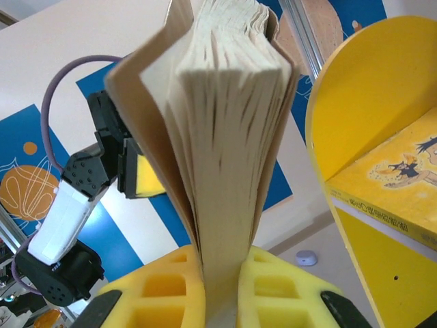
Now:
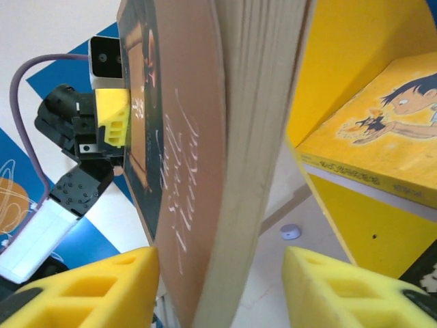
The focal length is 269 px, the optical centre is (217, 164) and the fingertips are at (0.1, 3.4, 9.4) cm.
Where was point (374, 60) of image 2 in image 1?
[413, 106]
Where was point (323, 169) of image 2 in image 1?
[352, 207]
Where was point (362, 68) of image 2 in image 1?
[399, 112]
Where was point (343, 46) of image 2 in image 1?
[382, 90]
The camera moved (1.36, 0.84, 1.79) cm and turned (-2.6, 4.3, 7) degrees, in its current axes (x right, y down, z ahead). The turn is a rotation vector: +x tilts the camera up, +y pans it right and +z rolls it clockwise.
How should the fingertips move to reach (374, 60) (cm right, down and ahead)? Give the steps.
Same point in image 1: (413, 106)
Lens distortion: small
Corrected for the turn = (413, 106) rotated by (2.6, -4.3, -7) degrees = (377, 75)
Parallax in y = 75 - 60 = 15 px
Pixels from centre = 75 - 164 = -89 px
Depth = (focal length · move down - pixels from centre · move ahead) / parallax = (269 · 0.84 - (-89) · 1.79) / 15 = (225.96 - (-159.31)) / 15 = 385.27 / 15 = 25.7 cm
Right of the camera ≈ 15.2 cm
Down from the camera ≈ -10.0 cm
Offset = (right, down, depth) - fingertips = (15.2, -10.0, 25.7) - (0.1, 3.4, 9.4) = (15.1, -13.4, 16.3) cm
Between the fingers? no
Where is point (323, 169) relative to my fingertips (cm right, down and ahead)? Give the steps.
Same point in image 1: (352, 207)
Lens distortion: small
Corrected for the turn = (352, 207) rotated by (2.6, -4.3, -7) degrees = (330, 178)
Parallax in y = 178 - 169 = 9 px, too small to triangulate
Depth ≈ 22.6 cm
Right of the camera = (x - centre x) · depth / focal length = (323 - 217) · 22.6 / 269 = 8.9 cm
Down from the camera = (y - centre y) · depth / focal length = (169 - 164) · 22.6 / 269 = 0.4 cm
Offset = (right, down, depth) - fingertips = (8.9, 0.4, 22.6) - (0.1, 3.4, 9.4) = (8.8, -3.0, 13.2) cm
Between the fingers? no
